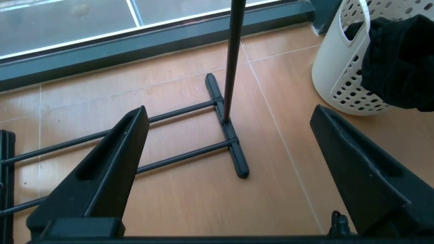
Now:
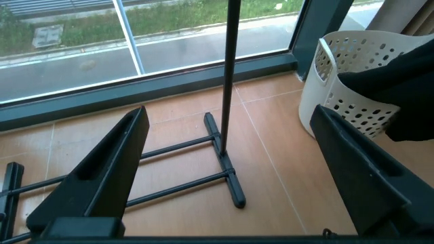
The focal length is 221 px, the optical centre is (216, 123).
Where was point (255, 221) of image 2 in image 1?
[258, 192]
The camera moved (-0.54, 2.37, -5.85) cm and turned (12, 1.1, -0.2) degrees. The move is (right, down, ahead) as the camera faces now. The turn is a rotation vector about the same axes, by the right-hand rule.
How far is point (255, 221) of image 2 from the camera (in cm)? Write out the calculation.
Same point in image 1: (258, 192)
Lens distortion: small
With the camera's turn undone = (258, 192) rotated by (-12, -1.1, 0.2) degrees = (257, 247)
Parallax in y = 247 - 221 = 26 px
Pixels from centre = 247 - 123 = 124 px
Depth = (focal length × move down - pixels from centre × move ahead) / parallax = (221 × 2.37 - 124 × (-5.85)) / 26 = (523.77 - (-725.4)) / 26 = 1249.17 / 26 = 48.0 cm
